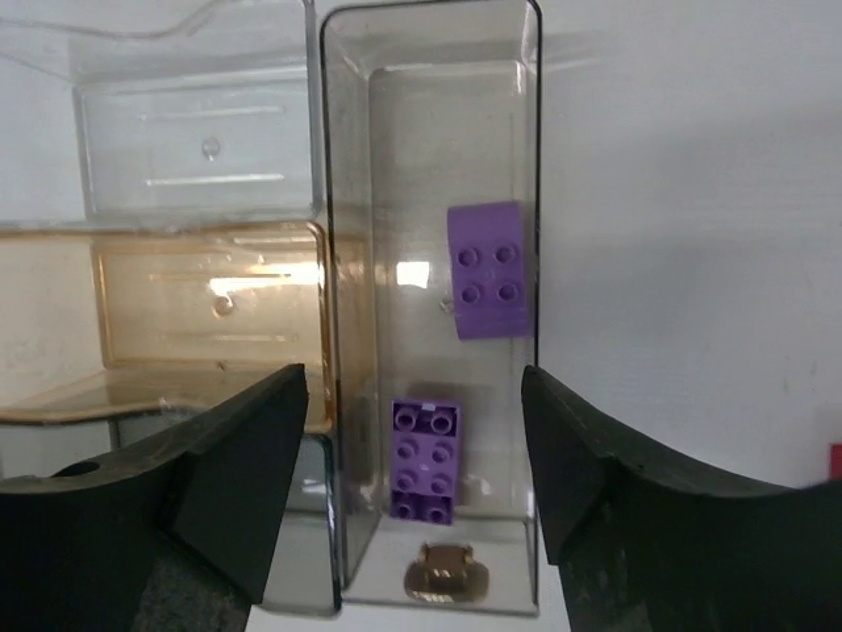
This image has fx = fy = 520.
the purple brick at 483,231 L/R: Right.
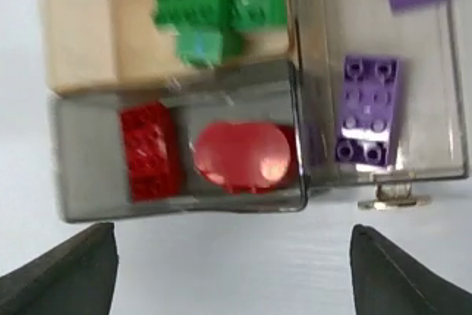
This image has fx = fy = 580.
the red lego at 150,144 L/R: Left.
